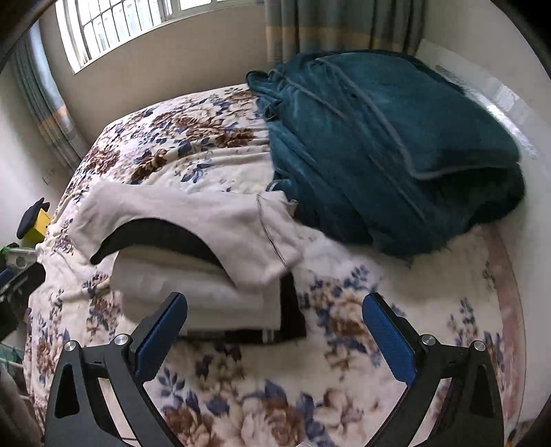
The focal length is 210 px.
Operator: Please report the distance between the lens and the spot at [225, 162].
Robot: 61.7 centimetres
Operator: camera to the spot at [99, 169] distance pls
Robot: 68.5 centimetres
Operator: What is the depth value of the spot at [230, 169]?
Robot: 60.1 centimetres
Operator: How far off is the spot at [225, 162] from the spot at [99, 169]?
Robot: 66.1 centimetres
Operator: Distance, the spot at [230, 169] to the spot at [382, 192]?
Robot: 43.8 centimetres
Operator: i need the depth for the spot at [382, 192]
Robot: 32.1 centimetres
